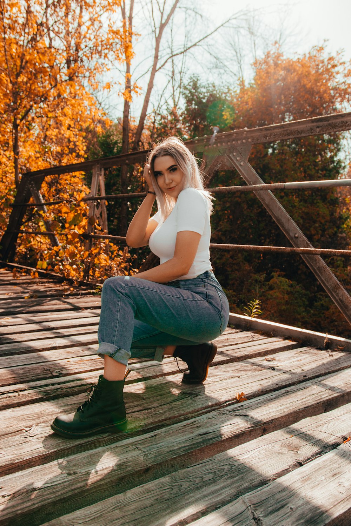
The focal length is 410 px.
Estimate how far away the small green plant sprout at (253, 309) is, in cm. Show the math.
Opposite edges: (254, 298), (254, 317)
Actual size ~ 14.7 cm
Size in pixels = 317 - 298 = 19 px
Distance from the camera = focal length * actual size / size in pixels = 410 * 14.7 / 19 = 317.2 cm
